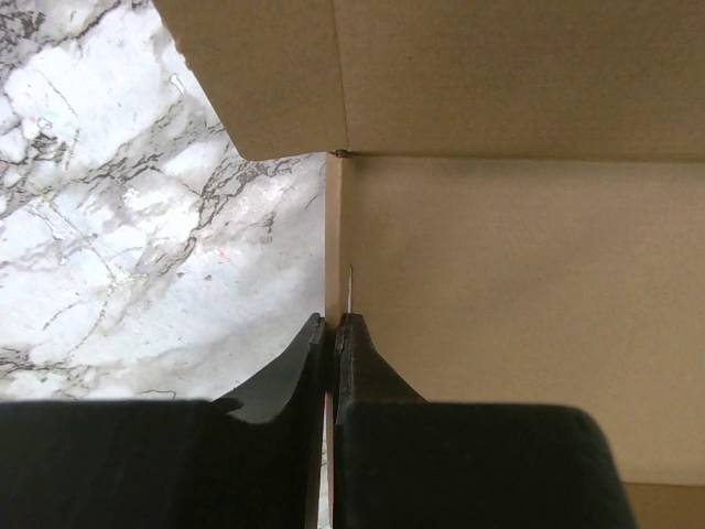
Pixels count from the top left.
Q: Report fingertip-to-box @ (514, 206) range.
[A] 4.4 cm
[B] 12.1 cm
[C] 7.3 cm
A: C
